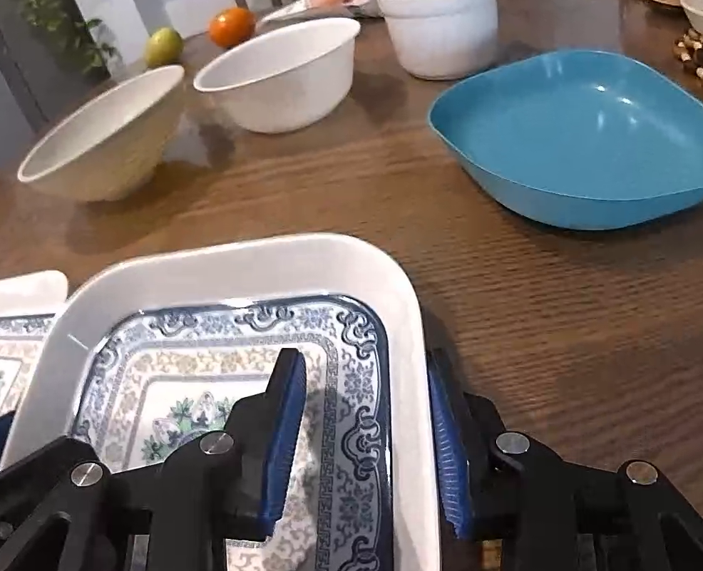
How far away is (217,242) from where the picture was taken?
0.666ft

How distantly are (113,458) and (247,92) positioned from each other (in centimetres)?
19.2

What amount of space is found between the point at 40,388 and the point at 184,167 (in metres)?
0.183

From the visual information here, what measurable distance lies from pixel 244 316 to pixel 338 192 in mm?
81

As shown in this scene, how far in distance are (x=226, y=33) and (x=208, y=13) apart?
3.659 ft

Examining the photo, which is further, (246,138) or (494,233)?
(246,138)

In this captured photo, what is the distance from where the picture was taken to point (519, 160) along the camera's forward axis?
17.9cm

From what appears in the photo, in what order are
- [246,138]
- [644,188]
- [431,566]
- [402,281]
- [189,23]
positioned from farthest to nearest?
[189,23], [246,138], [644,188], [402,281], [431,566]

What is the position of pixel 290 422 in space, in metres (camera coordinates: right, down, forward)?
(-0.014, 0.031, 0.094)

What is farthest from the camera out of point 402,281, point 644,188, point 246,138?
point 246,138

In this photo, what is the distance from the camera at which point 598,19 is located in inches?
11.38

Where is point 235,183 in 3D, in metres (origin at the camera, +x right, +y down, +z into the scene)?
(-0.066, -0.057, 0.238)

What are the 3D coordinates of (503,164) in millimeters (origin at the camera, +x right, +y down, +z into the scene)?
(67, -53, 181)

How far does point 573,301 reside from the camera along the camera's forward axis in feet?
0.425

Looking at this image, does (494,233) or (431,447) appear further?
(494,233)

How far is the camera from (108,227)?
24.9cm

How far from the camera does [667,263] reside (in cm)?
12.6

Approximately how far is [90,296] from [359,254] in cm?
11.2

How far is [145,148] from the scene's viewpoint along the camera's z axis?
9.30 inches

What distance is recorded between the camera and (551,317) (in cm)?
12.9

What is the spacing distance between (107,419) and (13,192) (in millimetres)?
426

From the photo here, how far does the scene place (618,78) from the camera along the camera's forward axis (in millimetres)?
177
